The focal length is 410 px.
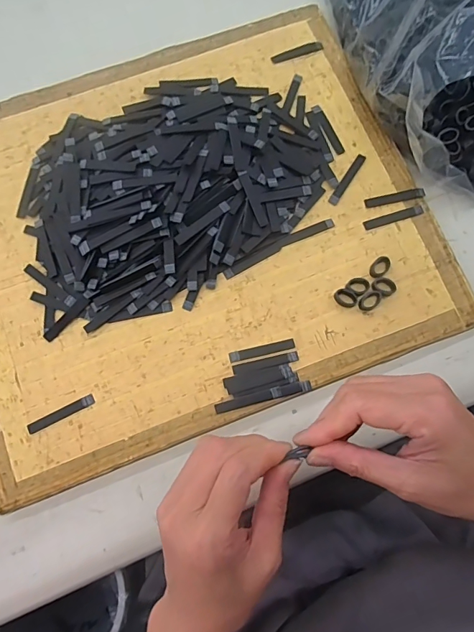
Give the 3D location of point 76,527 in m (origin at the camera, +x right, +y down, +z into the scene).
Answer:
(-0.140, 0.185, 0.356)

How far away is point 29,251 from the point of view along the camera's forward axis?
1.280 ft

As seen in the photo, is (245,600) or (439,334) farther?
(439,334)

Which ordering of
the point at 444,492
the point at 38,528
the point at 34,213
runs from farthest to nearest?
the point at 34,213 > the point at 38,528 > the point at 444,492

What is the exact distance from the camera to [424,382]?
24.2 centimetres

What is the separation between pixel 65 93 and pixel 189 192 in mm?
191

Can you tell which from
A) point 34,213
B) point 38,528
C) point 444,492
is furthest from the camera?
point 34,213

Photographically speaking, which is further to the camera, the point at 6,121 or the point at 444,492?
the point at 6,121

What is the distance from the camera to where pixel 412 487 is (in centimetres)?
23.3

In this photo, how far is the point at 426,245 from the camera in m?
0.40

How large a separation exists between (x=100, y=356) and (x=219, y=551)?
0.704 ft

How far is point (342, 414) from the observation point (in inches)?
9.29

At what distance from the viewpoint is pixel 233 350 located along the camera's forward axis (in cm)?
37.4

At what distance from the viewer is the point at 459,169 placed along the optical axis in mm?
398

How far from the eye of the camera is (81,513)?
0.36 m

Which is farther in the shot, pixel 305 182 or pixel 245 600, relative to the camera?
pixel 305 182

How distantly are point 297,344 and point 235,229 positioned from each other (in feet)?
0.40

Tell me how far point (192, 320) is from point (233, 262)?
67 millimetres

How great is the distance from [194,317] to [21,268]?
172mm

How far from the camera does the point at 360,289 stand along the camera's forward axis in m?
0.38

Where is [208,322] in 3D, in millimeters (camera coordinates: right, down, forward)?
(-26, 6, 379)

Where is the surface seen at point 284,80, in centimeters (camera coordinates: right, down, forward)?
(5.1, -25.0, 43.1)

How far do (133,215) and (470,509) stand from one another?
335mm
